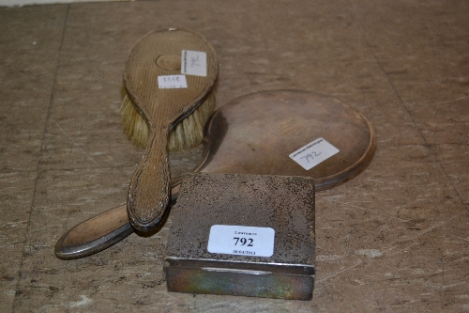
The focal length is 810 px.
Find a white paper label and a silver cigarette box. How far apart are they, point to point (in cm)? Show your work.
White paper label: pixel (241, 241), depth ≈ 58.2 cm
Silver cigarette box: pixel (242, 237), depth ≈ 58.4 cm
Gap in the image plane ≈ 0.3 cm
Depth gap = 58.4 − 58.2 = 0.2 cm
Total distance = √(gap in the image plane² + depth gap²) = √(0.3² + 0.2²) = 0.4 cm
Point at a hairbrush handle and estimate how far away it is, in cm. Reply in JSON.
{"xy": [150, 183], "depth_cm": 61.8}
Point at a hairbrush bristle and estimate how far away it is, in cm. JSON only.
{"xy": [178, 132], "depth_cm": 73.1}
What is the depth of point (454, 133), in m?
0.772
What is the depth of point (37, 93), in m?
0.825
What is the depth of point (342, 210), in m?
0.685
